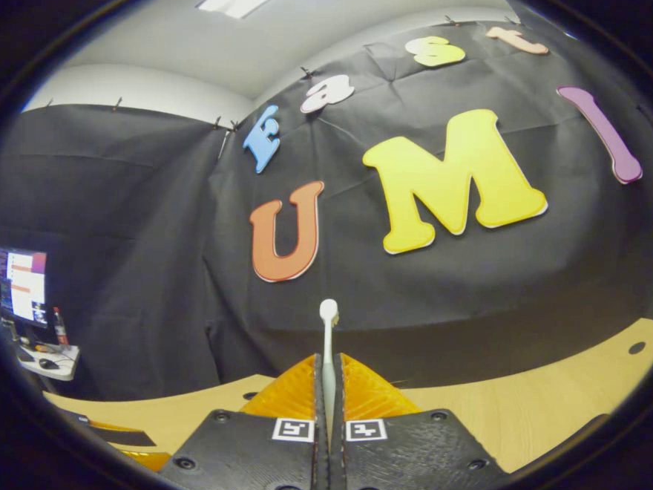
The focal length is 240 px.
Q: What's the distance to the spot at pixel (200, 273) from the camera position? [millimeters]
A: Depth: 941 millimeters.
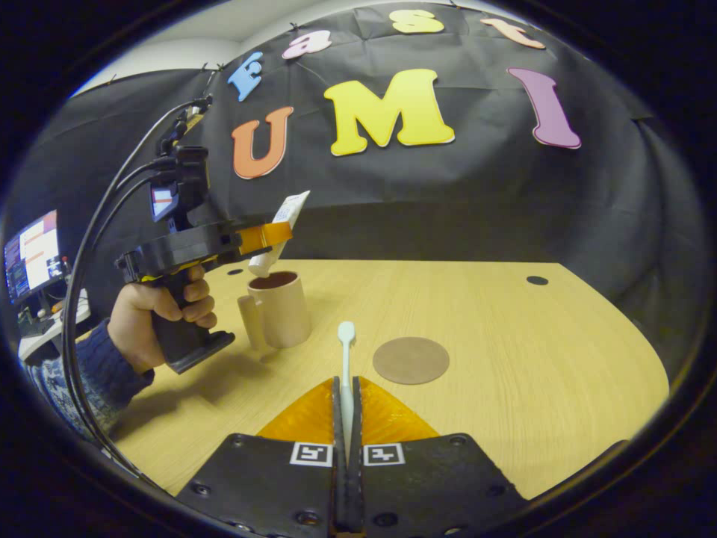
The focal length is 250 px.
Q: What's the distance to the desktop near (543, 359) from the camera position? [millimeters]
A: Depth: 205 millimeters.
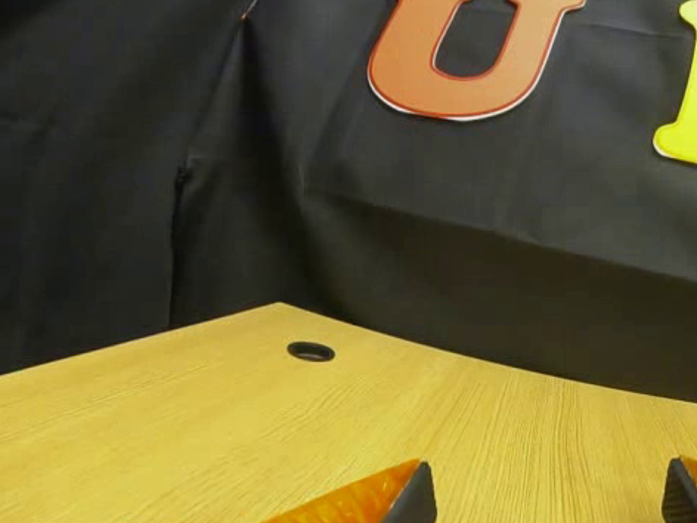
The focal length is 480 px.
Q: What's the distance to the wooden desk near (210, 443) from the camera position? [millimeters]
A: Depth: 276 millimeters.
